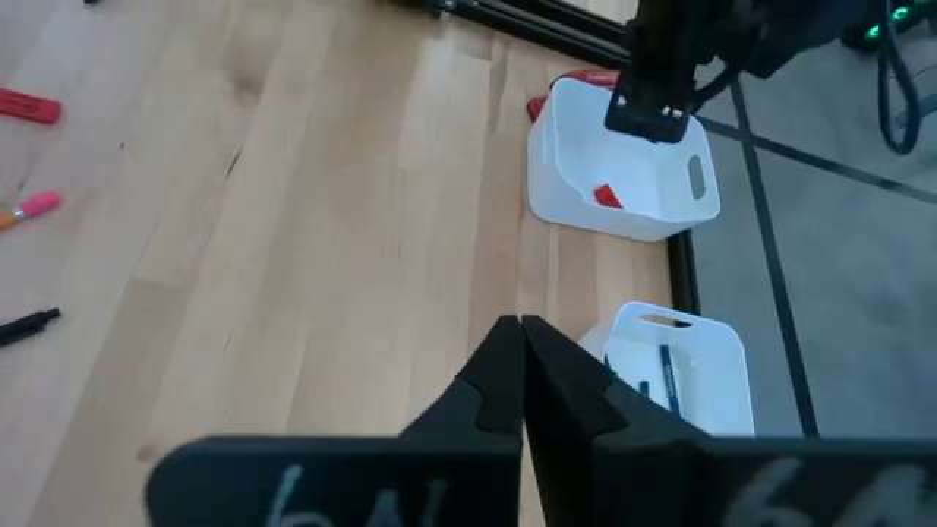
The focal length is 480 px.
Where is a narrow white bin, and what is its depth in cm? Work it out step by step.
Pixel: (583, 158)
Edge pixels: (529, 143), (716, 183)
Apparent size = sqrt((716 - 529)**2 + (183 - 143)**2) = 191 px
Physical size ~ 21.4 cm
Distance = focal length * physical size / apparent size = 480 * 21.4 / 191 = 53.8 cm
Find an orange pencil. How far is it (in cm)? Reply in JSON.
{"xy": [44, 202], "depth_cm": 36.7}
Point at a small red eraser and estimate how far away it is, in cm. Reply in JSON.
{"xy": [34, 109], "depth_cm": 39.1}
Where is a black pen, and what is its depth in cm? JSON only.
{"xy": [27, 327], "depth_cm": 33.5}
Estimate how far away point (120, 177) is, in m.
0.398
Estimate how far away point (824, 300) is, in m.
1.909
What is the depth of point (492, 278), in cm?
47.9
